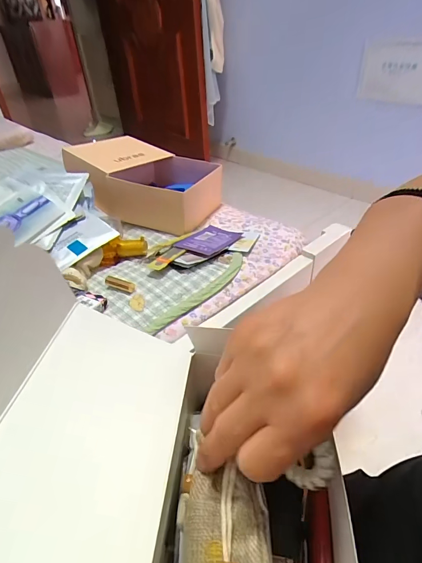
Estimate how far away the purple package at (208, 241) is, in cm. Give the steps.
Edge pixels: (174, 246), (241, 234)
Physical span ≈ 10.4 cm
Span in the image = √((241 - 174)² + (246 - 234)²) = 68 px
Focal length ≈ 350 px
Depth = focal length × physical span / span in the image = 350 × 10.4 / 68 = 53.5 cm
